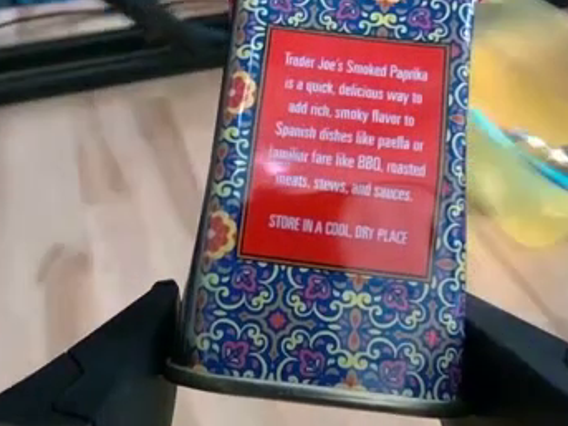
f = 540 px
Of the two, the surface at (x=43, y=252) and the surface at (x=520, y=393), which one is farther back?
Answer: the surface at (x=43, y=252)
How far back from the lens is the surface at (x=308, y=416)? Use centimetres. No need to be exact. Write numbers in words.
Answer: thirty-one centimetres
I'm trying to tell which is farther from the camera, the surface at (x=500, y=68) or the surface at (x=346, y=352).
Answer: the surface at (x=500, y=68)
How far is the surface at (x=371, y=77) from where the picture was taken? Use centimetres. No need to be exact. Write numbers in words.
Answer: nine centimetres
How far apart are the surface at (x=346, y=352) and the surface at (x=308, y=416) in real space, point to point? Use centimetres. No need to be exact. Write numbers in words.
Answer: twenty-five centimetres
